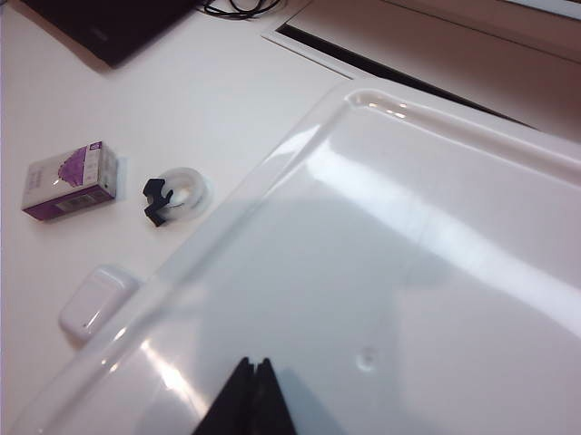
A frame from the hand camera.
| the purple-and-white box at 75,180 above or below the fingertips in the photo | above |
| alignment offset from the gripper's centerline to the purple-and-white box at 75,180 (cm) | left by 19.1; down by 8.3 |
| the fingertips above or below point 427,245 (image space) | below |
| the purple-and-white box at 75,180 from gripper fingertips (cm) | 33.5 |
